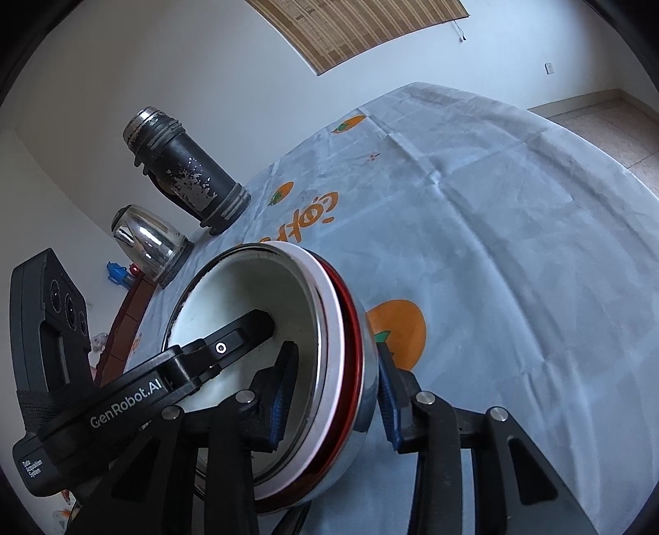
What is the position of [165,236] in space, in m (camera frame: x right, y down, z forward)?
(-0.444, -0.126, 0.564)

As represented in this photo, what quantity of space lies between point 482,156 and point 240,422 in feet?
0.843

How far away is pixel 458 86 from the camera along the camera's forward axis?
45.59 inches

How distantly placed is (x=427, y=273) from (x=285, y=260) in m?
0.092

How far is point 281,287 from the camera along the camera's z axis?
0.426 feet

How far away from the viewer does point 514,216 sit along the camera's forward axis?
13.3cm

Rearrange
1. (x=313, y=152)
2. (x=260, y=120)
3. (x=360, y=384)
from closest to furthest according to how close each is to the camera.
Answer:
1. (x=360, y=384)
2. (x=313, y=152)
3. (x=260, y=120)

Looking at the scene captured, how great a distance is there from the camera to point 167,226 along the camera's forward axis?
0.579 meters

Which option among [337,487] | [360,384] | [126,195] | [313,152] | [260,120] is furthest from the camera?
[126,195]

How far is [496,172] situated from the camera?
0.529ft

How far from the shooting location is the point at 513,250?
123 mm

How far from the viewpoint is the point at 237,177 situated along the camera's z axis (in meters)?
1.701

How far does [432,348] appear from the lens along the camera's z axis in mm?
124

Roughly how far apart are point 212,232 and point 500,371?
22.90 inches

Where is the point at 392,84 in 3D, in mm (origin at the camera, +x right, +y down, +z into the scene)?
(387, -1275, 1218)

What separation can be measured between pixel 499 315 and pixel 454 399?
49mm

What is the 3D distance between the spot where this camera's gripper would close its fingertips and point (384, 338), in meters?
0.034

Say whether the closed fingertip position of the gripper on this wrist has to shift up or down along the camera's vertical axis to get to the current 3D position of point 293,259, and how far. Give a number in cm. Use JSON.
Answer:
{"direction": "up", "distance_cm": 4.6}

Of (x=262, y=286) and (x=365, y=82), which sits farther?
(x=365, y=82)

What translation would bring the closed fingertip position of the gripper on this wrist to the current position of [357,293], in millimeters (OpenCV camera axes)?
(17, -29, 49)

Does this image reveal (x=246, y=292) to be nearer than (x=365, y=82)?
Yes

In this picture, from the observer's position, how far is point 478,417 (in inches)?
2.59

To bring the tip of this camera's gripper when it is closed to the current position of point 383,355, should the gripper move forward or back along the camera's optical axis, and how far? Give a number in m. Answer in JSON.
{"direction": "back", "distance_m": 0.029}

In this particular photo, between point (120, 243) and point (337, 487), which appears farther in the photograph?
point (120, 243)

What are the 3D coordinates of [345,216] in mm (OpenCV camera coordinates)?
(14, -66, 245)

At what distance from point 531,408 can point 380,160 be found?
28.7 centimetres

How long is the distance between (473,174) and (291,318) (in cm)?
18.5
